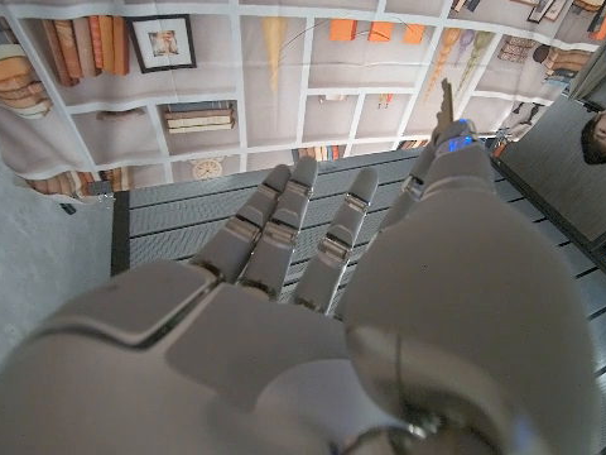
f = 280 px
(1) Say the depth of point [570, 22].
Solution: 789 millimetres.
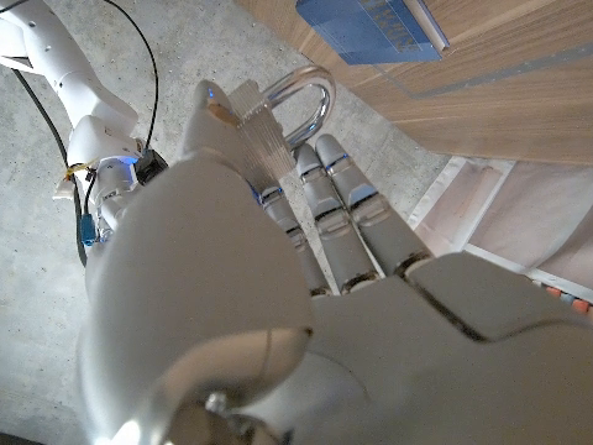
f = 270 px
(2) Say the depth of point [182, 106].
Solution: 779 millimetres.
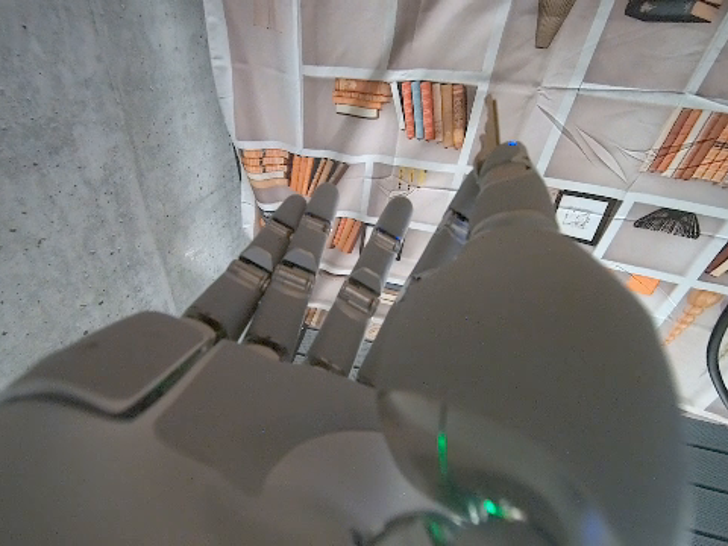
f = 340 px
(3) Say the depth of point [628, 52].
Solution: 590 millimetres.
